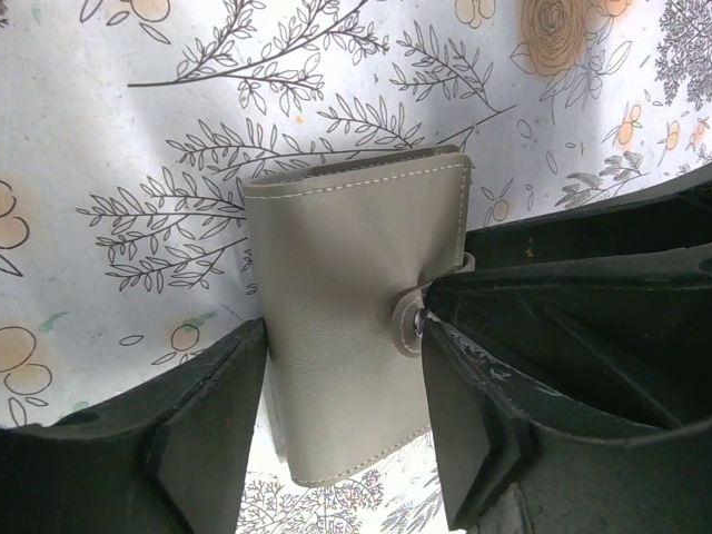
Straight-line distance, the surface at (592, 117) to the surface at (43, 179): 21.3cm.
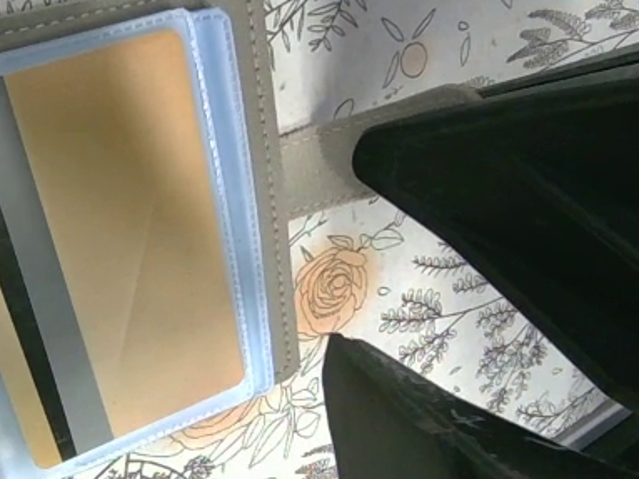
Straight-line distance, the surface at (406, 388) to the surface at (571, 84): 7.0cm.
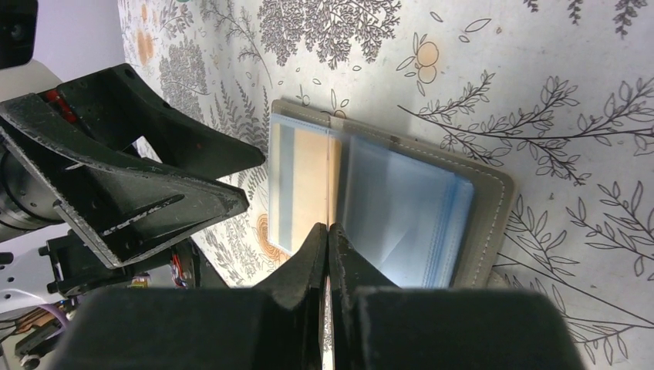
Straight-line distance, the surface at (222, 228) to the surface at (98, 231): 17.7cm.
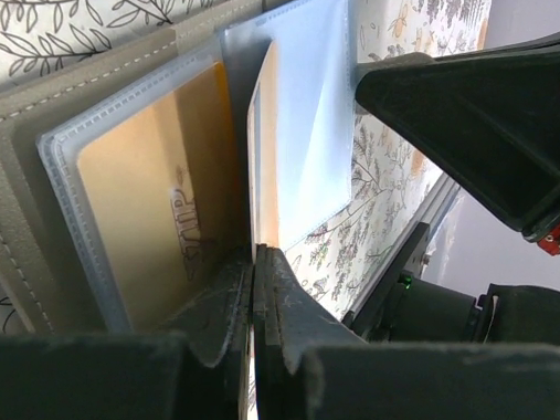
Straight-line distance, the surface at (190, 115) to the surface at (525, 85): 11.8cm.
